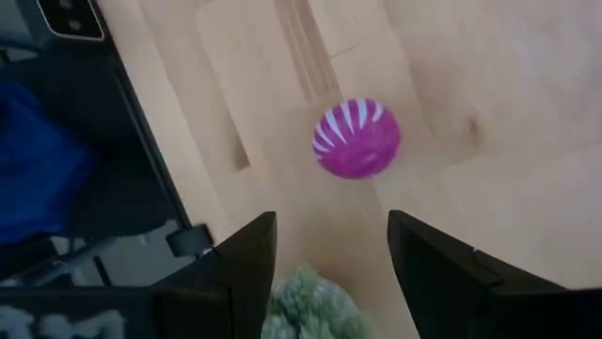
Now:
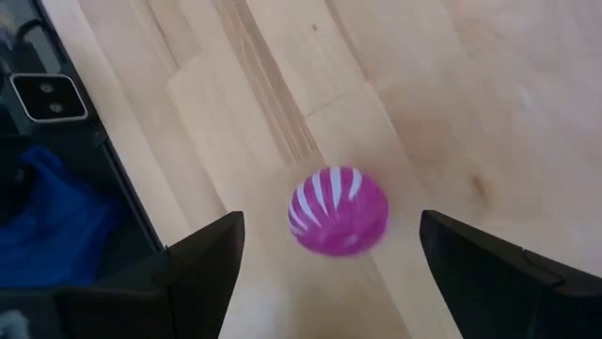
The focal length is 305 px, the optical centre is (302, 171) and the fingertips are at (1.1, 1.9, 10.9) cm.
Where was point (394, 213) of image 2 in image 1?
[399, 148]
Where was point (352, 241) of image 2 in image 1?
[371, 158]
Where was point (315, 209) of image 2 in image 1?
[343, 129]
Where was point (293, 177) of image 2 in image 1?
[313, 111]
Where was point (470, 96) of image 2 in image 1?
[478, 49]
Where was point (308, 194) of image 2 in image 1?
[337, 117]
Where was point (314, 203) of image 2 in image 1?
[343, 124]
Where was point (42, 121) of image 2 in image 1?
[63, 36]
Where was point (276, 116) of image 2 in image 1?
[302, 54]
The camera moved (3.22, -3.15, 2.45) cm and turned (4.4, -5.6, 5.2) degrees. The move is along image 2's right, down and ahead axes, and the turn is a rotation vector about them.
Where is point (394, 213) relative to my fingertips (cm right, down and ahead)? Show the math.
Match in image 1: (399, 148)
Lens distortion: small
With the camera's turn undone = (399, 148) rotated by (-4.4, 5.6, -5.2) degrees = (431, 161)
Parallax in y = 161 - 213 = -52 px
Pixels from centre = 161 - 171 = -10 px
Depth = (focal length * move down - pixels from centre * move ahead) / parallax = (305 * (-3.15) - (-10) * 2.45) / (-52) = (-960.75 - (-24.5)) / (-52) = -936.25 / (-52) = 18.0 cm
Right of the camera = (x - centre x) * depth / focal length = (394 - 302) * 18.0 / 305 = 5.4 cm
Down from the camera = (y - centre y) * depth / focal length = (213 - 171) * 18.0 / 305 = 2.5 cm
Offset = (right, down, depth) - fingertips = (5.4, 2.5, 18.0) - (1.1, 1.9, 10.9) = (4.3, 0.6, 7.1) cm
Between the fingers? no
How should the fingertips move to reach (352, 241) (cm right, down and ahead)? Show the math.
Match in image 1: (371, 158)
Lens distortion: small
With the camera's turn undone = (371, 158) rotated by (-4.4, 5.6, -5.2) degrees = (403, 174)
Parallax in y = 174 - 241 = -67 px
Pixels from centre = 174 - 171 = 3 px
Depth = (focal length * move down - pixels from centre * move ahead) / parallax = (305 * (-3.15) - 3 * 2.45) / (-67) = (-960.75 - 7.35) / (-67) = -968.1 / (-67) = 14.4 cm
Right of the camera = (x - centre x) * depth / focal length = (352 - 302) * 14.4 / 305 = 2.4 cm
Down from the camera = (y - centre y) * depth / focal length = (241 - 171) * 14.4 / 305 = 3.3 cm
Offset = (right, down, depth) - fingertips = (2.4, 3.3, 14.4) - (1.1, 1.9, 10.9) = (1.3, 1.4, 3.5) cm
Between the fingers? no
